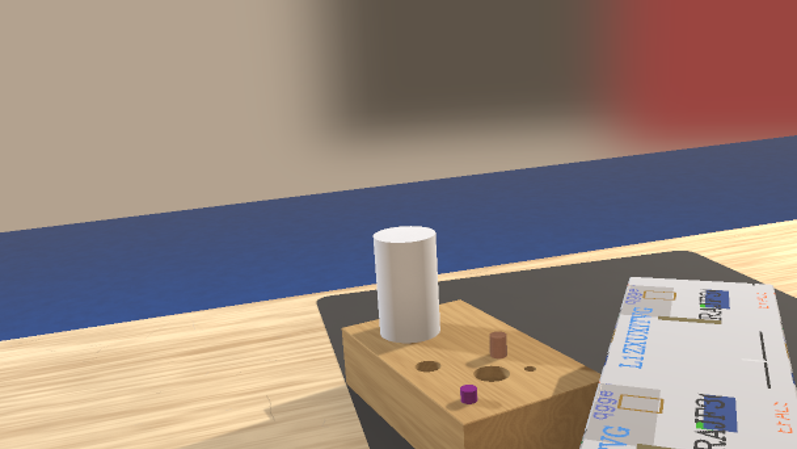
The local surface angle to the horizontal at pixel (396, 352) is 0 deg.
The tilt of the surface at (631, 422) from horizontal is 0 deg.
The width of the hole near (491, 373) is 1.9 centimetres.
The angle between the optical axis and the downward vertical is 76 deg.
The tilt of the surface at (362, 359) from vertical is 0 deg.
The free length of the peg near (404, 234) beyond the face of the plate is 6.0 centimetres.
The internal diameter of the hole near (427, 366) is 1.4 centimetres.
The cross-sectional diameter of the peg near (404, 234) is 3.6 centimetres.
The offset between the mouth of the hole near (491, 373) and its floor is 0.7 centimetres.
